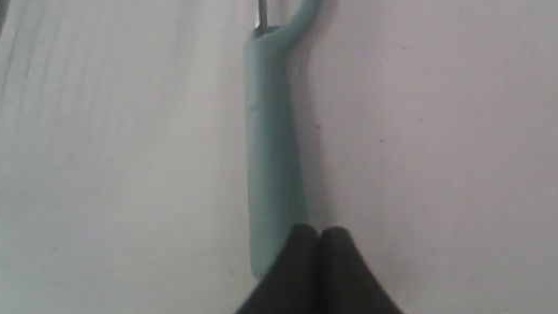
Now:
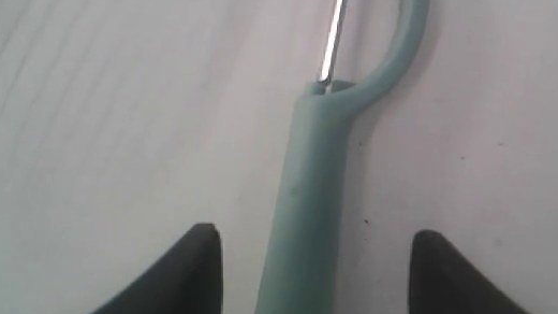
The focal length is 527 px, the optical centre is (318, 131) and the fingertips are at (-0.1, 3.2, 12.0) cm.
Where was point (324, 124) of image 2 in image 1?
[267, 56]
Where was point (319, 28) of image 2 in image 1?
out of view
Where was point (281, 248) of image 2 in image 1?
[254, 150]
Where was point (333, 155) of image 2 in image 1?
[279, 78]
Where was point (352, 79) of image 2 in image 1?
[282, 23]
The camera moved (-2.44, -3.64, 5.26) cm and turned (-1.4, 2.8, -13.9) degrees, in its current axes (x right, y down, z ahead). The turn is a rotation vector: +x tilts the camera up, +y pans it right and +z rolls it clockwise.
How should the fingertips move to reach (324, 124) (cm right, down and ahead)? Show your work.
In image 1: (267, 56)
Lens distortion: small
With the camera's turn undone = (267, 56) rotated by (1.4, -2.8, 13.9) degrees = (262, 29)
Disparity in y = 29 − 124 = -95 px
Pixels from centre = 29 − 131 = -102 px
Depth = (focal length × move down − pixels from centre × move ahead) / disparity = (527 × (-3.64) − (-102) × 5.26) / (-95) = (-1918.28 − (-536.52)) / (-95) = -1381.76 / (-95) = 14.5 cm
Right of the camera = (x − centre x) × depth / focal length = (324 − 318) × 14.5 / 527 = 0.2 cm
Down from the camera = (y − centre y) × depth / focal length = (124 − 131) × 14.5 / 527 = -0.2 cm
From the fingertips = (right, down, depth) − fingertips = (0.2, -0.2, 14.5) − (-0.1, 3.2, 12.0) = (0.3, -3.4, 2.5) cm
Between the fingers? no
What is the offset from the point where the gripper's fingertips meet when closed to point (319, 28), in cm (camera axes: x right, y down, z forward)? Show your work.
In image 1: out of view, so can't triangulate
Estimated depth ≈ 16.3 cm
Right of the camera = (x − centre x) × depth / focal length = (319 − 318) × 16.3 / 527 = 0.0 cm
Down from the camera = (y − centre y) × depth / focal length = (28 − 131) × 16.3 / 527 = -3.2 cm
From the fingertips = (right, down, depth) − fingertips = (0.0, -3.2, 16.3) − (-0.1, 3.2, 12.0) = (0.1, -6.4, 4.3) cm
Between the fingers? no
